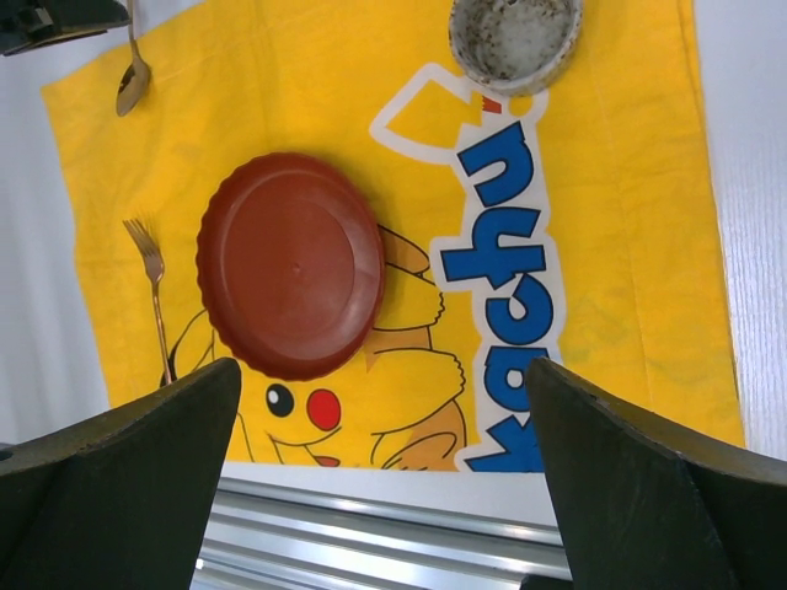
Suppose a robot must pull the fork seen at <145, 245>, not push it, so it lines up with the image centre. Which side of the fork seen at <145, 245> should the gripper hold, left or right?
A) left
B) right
B

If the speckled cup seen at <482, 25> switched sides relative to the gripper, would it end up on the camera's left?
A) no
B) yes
B

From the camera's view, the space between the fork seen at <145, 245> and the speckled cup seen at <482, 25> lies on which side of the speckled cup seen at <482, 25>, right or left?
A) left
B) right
A

